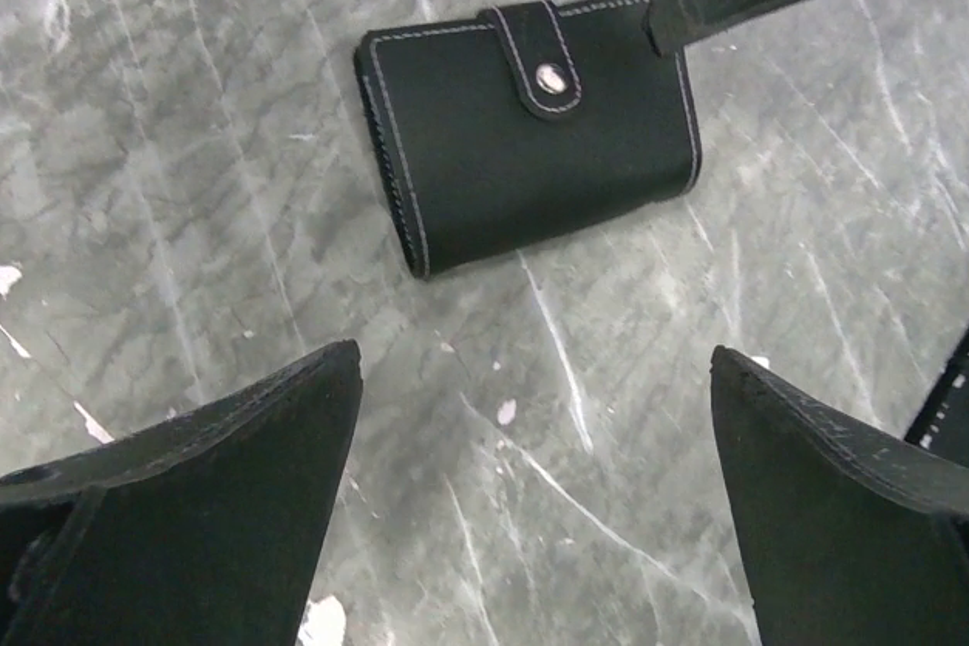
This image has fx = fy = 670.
Depth of the black card holder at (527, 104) from the viewer? 21.3 cm
Q: lateral offset of the black card holder from the end effector's fingertips. 0.5 cm to the left
